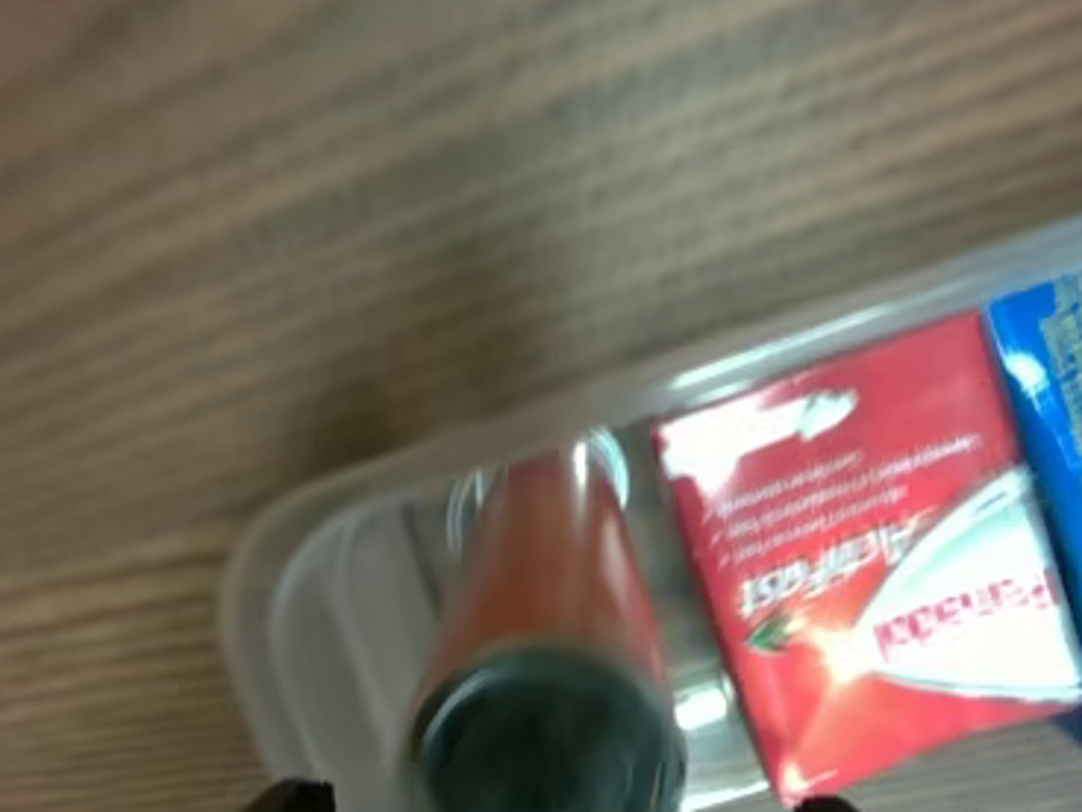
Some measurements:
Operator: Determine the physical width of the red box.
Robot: The red box is approximately 7.0cm in width.
